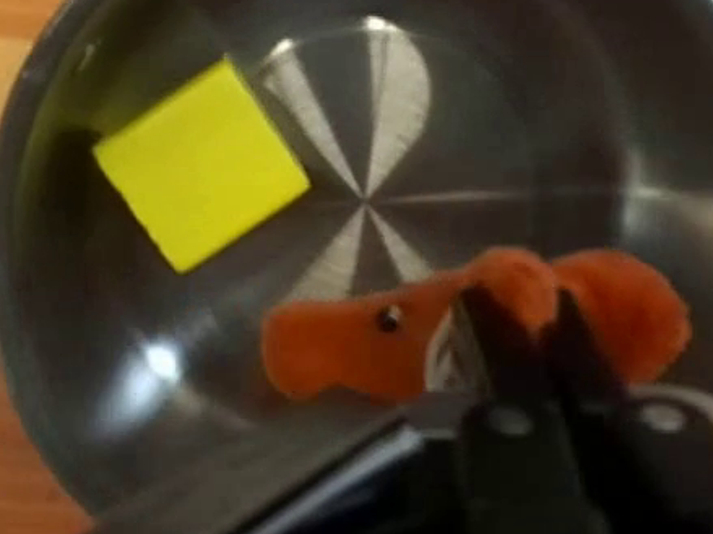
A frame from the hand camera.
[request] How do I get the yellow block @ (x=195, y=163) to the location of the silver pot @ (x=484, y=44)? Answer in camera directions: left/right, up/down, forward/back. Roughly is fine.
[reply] right by 5 cm / up by 2 cm / forward by 0 cm
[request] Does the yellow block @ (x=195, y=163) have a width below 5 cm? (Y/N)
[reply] Y
